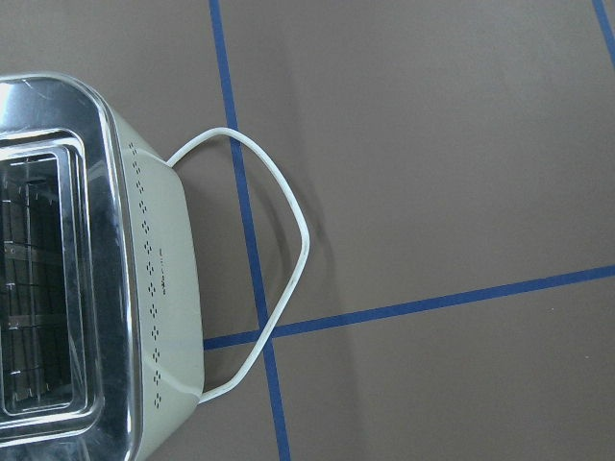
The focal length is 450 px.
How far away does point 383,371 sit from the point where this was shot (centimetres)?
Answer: It's 41.2 centimetres away.
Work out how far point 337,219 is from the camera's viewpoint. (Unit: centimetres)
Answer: Around 43.4 centimetres.
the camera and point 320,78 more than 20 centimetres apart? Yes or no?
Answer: Yes
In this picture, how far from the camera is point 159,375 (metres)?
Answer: Roughly 0.274 metres.
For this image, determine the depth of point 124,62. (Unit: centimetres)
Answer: 46.1 centimetres or so.
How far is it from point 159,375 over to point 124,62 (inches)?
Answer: Close to 13.3 inches.
